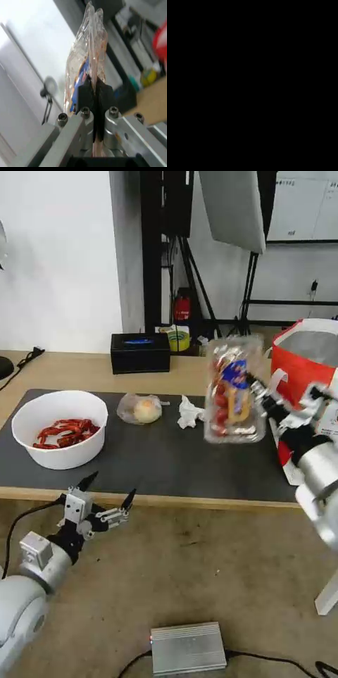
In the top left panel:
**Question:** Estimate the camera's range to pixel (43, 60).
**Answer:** It's 1014 mm away.

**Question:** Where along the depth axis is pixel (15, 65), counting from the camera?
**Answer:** The depth is 1147 mm.

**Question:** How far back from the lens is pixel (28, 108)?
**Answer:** Looks like 1214 mm.

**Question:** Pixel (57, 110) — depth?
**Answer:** Somewhere near 1125 mm.

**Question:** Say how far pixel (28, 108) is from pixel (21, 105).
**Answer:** I get 74 mm.

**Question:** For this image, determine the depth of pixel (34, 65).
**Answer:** That's 1090 mm.

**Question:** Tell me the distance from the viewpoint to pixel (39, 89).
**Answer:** Maybe 1142 mm.

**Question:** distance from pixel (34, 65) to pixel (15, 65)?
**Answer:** ~229 mm

